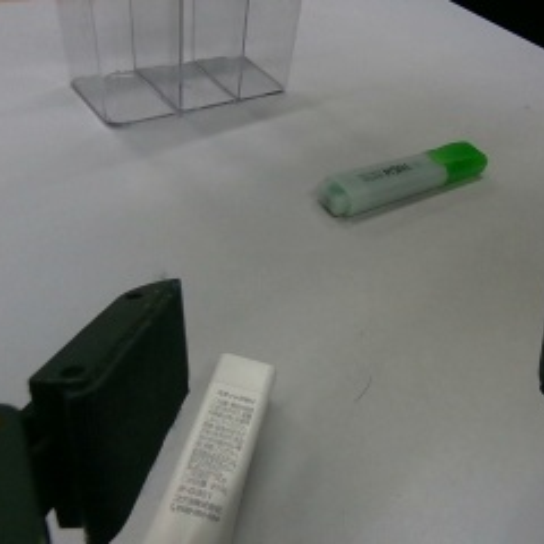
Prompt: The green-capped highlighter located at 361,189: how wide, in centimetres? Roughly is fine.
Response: I'd put it at 2 centimetres.

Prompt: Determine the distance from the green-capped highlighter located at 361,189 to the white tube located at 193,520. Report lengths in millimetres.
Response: Best guess: 176 millimetres.

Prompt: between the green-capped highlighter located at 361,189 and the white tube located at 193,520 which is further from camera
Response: That would be the green-capped highlighter.

